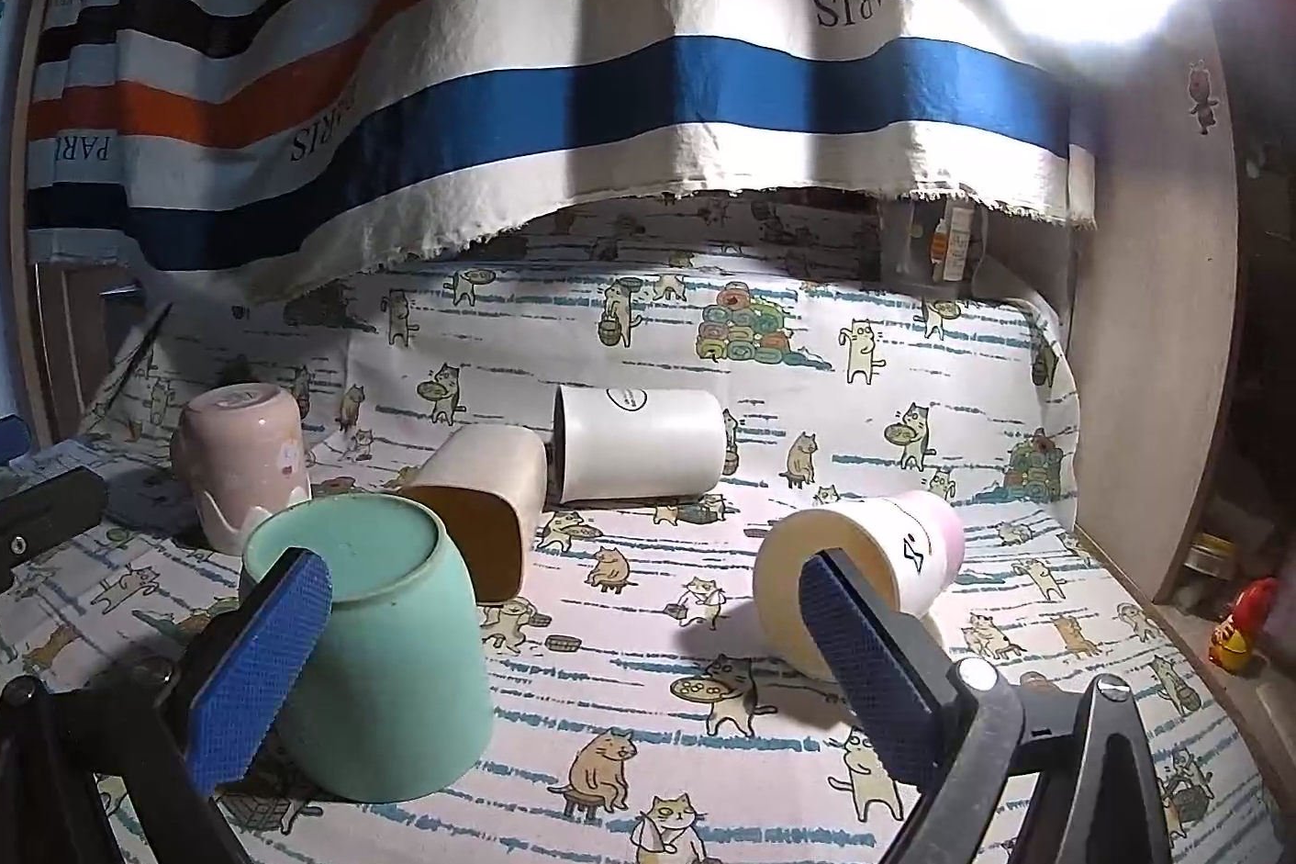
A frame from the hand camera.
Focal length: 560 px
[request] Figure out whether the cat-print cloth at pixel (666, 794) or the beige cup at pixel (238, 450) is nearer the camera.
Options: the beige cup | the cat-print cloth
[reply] the cat-print cloth
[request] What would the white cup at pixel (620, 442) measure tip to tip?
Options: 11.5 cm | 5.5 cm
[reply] 11.5 cm
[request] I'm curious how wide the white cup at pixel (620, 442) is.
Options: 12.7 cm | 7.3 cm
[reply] 7.3 cm
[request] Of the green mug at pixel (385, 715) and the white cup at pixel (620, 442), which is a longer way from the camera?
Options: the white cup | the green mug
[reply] the white cup
